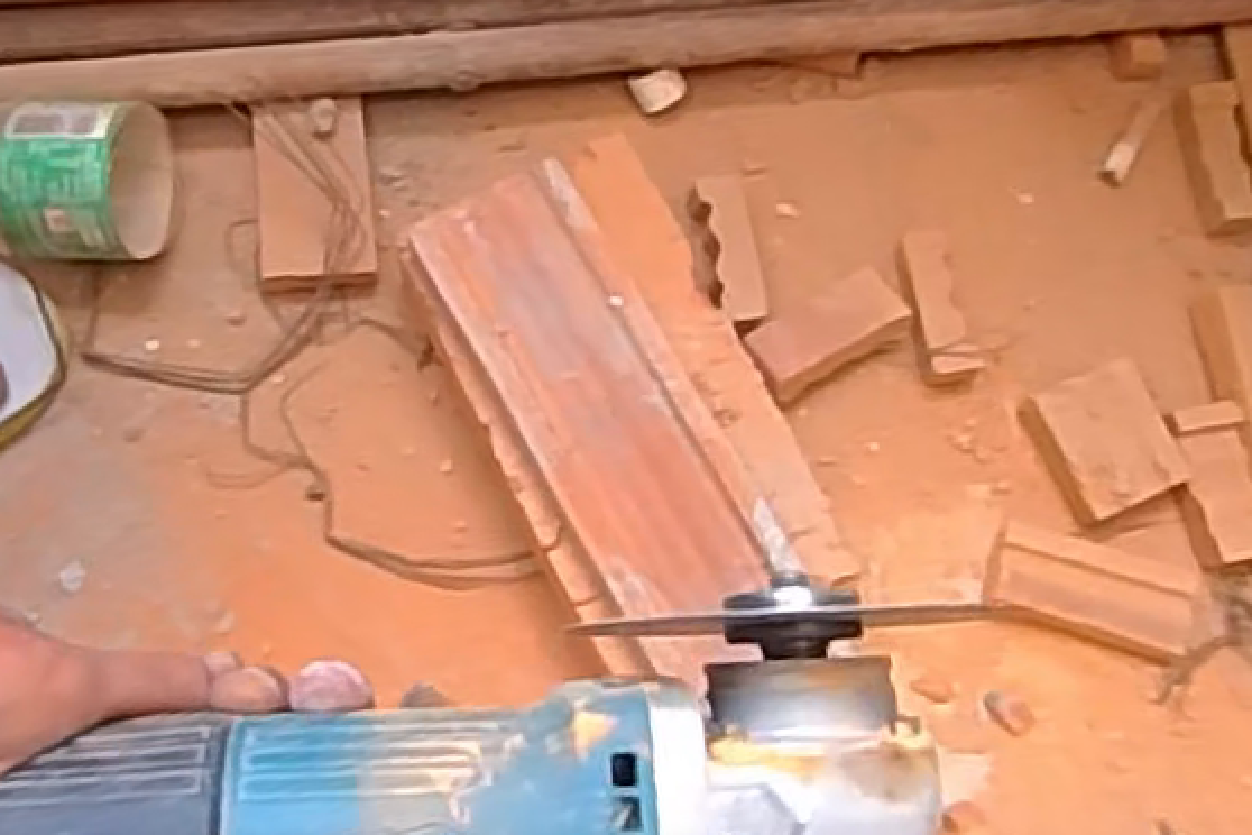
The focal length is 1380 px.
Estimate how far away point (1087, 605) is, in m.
0.522
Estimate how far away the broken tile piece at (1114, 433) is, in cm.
54.6
